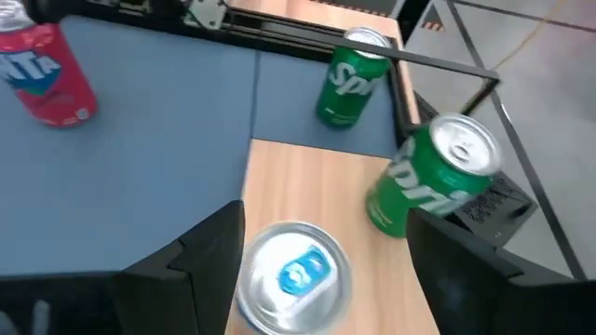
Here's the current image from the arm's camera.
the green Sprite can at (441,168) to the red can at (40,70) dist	35.8 centimeters
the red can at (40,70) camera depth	27.7 centimeters
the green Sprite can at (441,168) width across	6.4 centimeters
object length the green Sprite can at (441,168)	12.5 centimeters
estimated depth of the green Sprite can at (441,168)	21.1 centimeters
